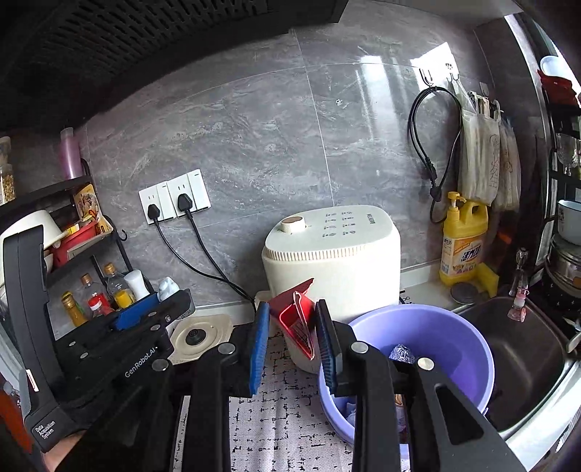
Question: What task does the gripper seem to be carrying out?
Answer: It seems to be clearing a piece of rubbish off the kitchen counter, probably to drop it in a bin.

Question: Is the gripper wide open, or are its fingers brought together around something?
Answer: Brought together around something

Question: The point at x=386, y=131 or the cream cooker at x=338, y=268: which one is farther away from the camera? Tell me briefly.
Answer: The point at x=386, y=131 is farther.

Question: Please compare the point at x=292, y=421 and the point at x=456, y=288 and say which is nearer to the camera. Tell me briefly.
Answer: I'd say the point at x=292, y=421.

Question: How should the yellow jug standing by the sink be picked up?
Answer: Grip it firmly by its handle and keep it upright so that nothing spills.

Question: How far back from the lens is the folded red wrapper at x=295, y=312? Tell me briefly.
Answer: About 12.0 cm from the camera.

